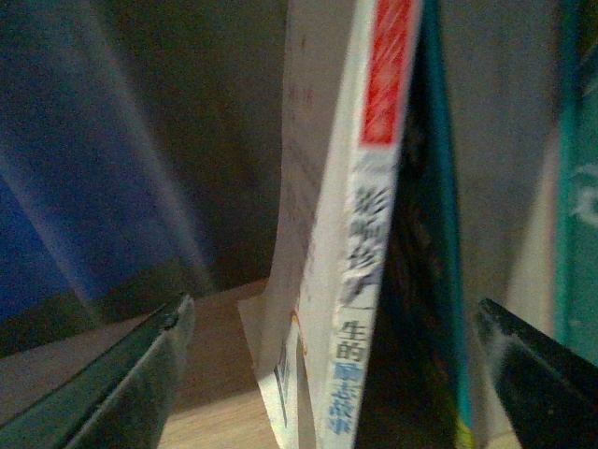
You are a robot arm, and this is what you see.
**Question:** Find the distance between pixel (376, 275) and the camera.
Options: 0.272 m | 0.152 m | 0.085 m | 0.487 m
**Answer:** 0.085 m

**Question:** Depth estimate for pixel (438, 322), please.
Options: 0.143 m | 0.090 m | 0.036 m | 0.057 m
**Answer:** 0.143 m

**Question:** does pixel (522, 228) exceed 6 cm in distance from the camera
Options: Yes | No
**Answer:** Yes

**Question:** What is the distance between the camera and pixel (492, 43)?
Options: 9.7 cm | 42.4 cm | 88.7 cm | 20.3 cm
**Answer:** 9.7 cm

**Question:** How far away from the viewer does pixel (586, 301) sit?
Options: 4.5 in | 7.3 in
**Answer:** 4.5 in

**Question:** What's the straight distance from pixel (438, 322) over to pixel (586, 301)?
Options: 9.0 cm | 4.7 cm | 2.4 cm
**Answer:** 4.7 cm

